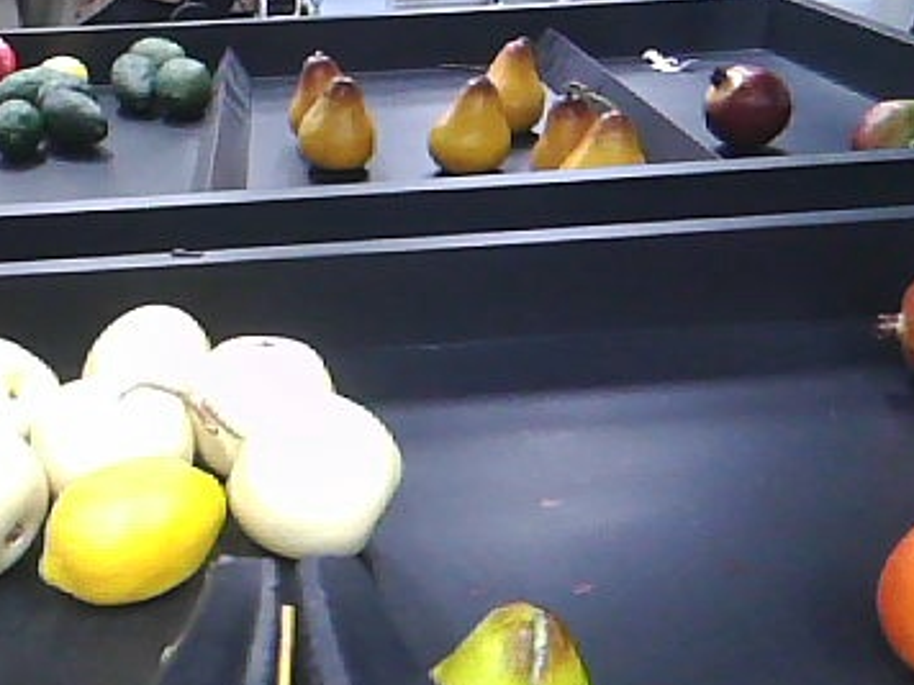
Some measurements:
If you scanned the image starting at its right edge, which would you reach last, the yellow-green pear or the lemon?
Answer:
the lemon
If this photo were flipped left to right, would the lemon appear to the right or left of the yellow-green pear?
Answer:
right
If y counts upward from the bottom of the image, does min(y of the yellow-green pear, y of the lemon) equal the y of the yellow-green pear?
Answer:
yes
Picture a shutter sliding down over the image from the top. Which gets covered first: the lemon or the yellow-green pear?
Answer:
the lemon
